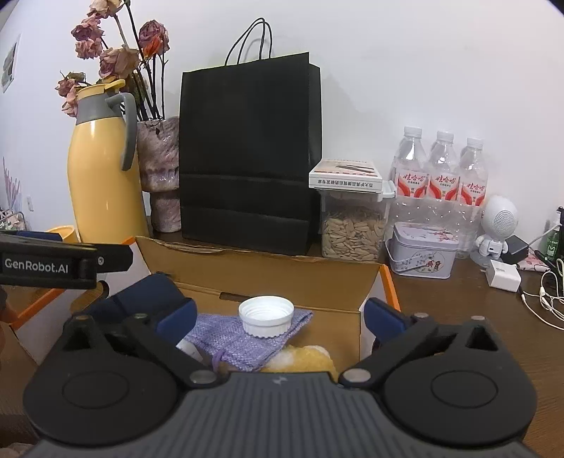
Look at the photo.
For the tin @ [423, 254] versus the navy pouch @ [145, 296], the deeper object is the tin.
The white charger @ [502, 278] is more remote from the camera than the lilac woven cloth @ [233, 338] by 132 millimeters.
The picture puts the box @ [282, 282] at a depth of 300 millimeters.
The vector from the brown desk @ [458, 299] to the tin @ [423, 254] has a length of 90 millimeters.
Between the brown desk @ [458, 299] and the spot at pixel [120, 185], the greater distance from the camera belongs to the spot at pixel [120, 185].
Comparing how far the spot at pixel [353, 332] and the white robot figurine @ [497, 226] are from the camera, the nearer is the spot at pixel [353, 332].
In this image, the depth of the white cap @ [266, 315] is roughly 184 millimeters.
When the spot at pixel [418, 179] and the spot at pixel [314, 394] are compared by camera distance, the farther is the spot at pixel [418, 179].
